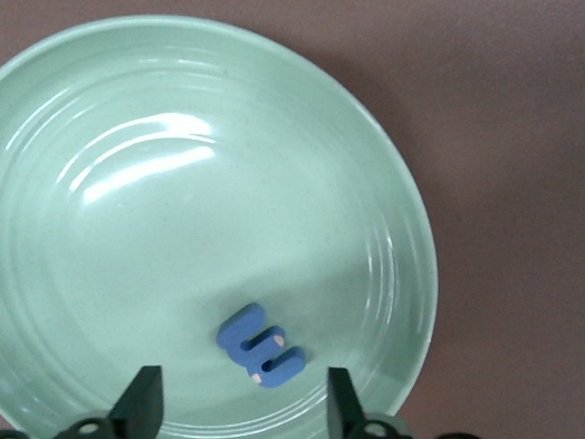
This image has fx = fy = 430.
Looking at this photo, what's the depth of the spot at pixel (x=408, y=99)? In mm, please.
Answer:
167 millimeters
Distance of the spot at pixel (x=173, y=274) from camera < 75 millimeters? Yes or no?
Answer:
No
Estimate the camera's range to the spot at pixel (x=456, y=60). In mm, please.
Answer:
163 millimeters
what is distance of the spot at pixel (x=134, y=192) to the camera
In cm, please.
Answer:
18 centimeters
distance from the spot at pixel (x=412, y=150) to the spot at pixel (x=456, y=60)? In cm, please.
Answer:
3 centimeters
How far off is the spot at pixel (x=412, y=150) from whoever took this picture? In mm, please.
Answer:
171 millimeters
